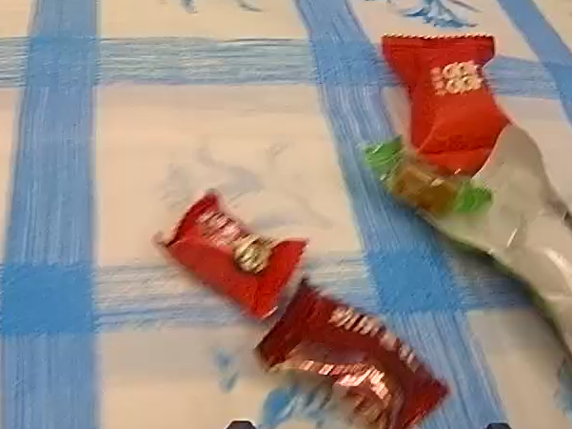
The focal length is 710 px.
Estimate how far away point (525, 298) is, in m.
0.245
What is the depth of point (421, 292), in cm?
23.5
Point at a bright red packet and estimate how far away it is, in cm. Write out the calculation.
Pixel: (209, 244)
Endpoints: (178, 223), (287, 283)
Span in the image = √((287 − 178)² + (283 − 223)²) = 124 px
Real span ≈ 3.7 cm
Distance = focal length × real span ÷ span in the image = 710 × 3.7 ÷ 124 = 21.2 cm
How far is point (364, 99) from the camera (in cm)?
28.7
